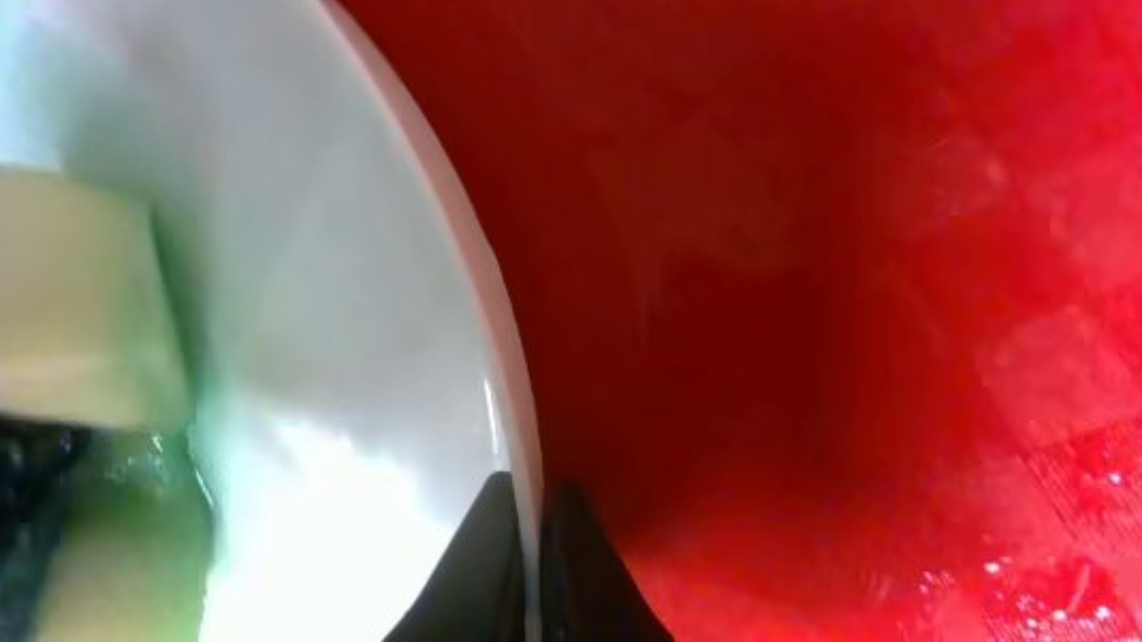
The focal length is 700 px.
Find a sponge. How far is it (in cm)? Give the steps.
Position in the image: (37, 318)
Opposite edges: (39, 419), (57, 176)
Size in pixels = √((57 − 39)² + (419 − 176)²) = 244 px
Real size ≈ 4.0 cm
Depth = focal length × real size ÷ size in pixels = 700 × 4.0 ÷ 244 = 11.5 cm
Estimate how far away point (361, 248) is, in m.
0.10
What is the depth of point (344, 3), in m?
0.10
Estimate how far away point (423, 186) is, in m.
0.10
